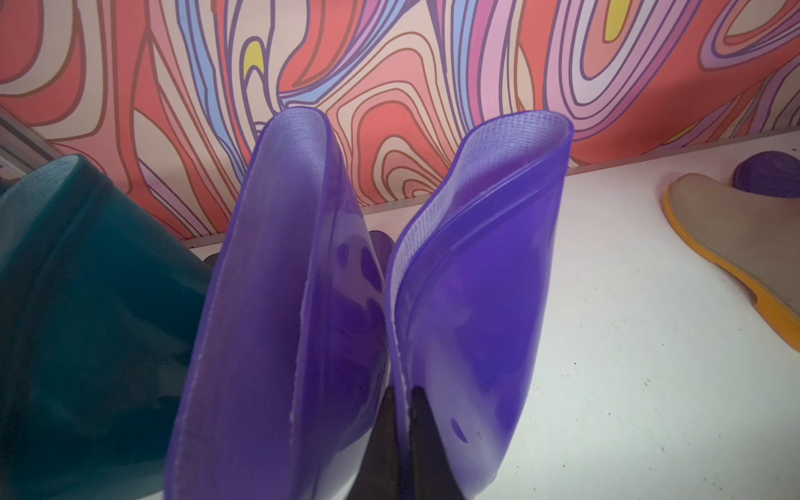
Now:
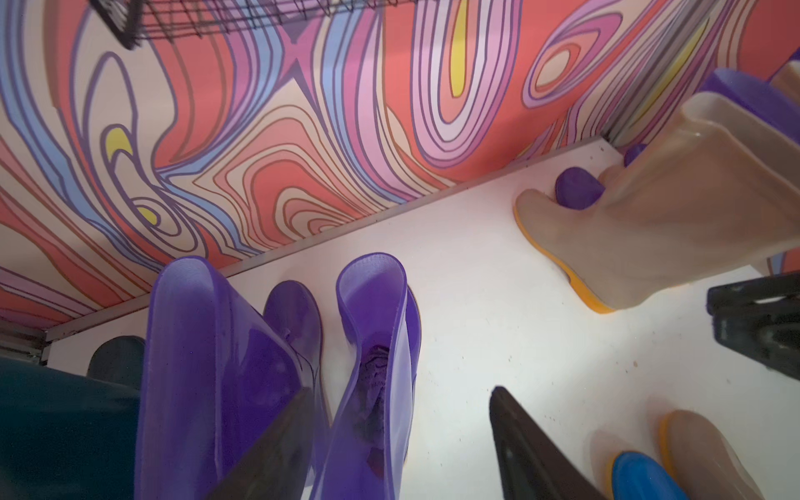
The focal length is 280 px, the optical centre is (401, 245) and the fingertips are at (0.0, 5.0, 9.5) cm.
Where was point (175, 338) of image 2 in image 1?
[274, 196]
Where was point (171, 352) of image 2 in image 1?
[268, 206]
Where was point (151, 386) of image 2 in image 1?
[241, 221]
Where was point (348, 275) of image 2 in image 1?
[481, 140]
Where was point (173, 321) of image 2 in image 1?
[275, 179]
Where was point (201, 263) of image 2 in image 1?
[314, 124]
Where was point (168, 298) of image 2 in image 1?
[273, 153]
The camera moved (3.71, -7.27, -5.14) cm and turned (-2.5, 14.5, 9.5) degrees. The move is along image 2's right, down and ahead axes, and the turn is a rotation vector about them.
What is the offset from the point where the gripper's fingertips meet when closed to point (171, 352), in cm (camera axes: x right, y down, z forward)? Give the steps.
Same point in image 1: (268, 206)
Lens distortion: small
With the camera's turn undone = (268, 206) rotated by (2.5, -14.5, -9.5) degrees = (159, 219)
Parallax in y = 219 - 352 = -133 px
Pixels from centre = 219 - 245 = -26 px
Depth = (focal length * move down - pixels from centre * move ahead) / parallax = (280 * (-7.27) - (-26) * (-5.14)) / (-133) = (-2035.6 - 133.64) / (-133) = -2169.24 / (-133) = 16.3 cm
Right of the camera ≈ -13.4 cm
Down from the camera ≈ 5.8 cm
From the fingertips = (right, down, depth) - fingertips = (-13.4, 5.8, 16.3) - (0.0, 5.0, 9.5) = (-13.4, 0.8, 6.8) cm
Between the fingers? no
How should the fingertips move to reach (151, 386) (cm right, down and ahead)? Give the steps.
Same point in image 1: (241, 221)
Lens distortion: small
With the camera's turn undone = (241, 221) rotated by (2.5, -14.5, -9.5) degrees = (124, 242)
Parallax in y = 242 - 386 = -144 px
Pixels from centre = 242 - 245 = -3 px
Depth = (focal length * move down - pixels from centre * move ahead) / parallax = (280 * (-7.27) - (-3) * (-5.14)) / (-144) = (-2035.6 - 15.42) / (-144) = -2051.02 / (-144) = 14.2 cm
Right of the camera ≈ -12.7 cm
Down from the camera ≈ 6.7 cm
From the fingertips = (right, down, depth) - fingertips = (-12.7, 6.7, 14.2) - (0.0, 5.0, 9.5) = (-12.7, 1.7, 4.7) cm
Between the fingers? no
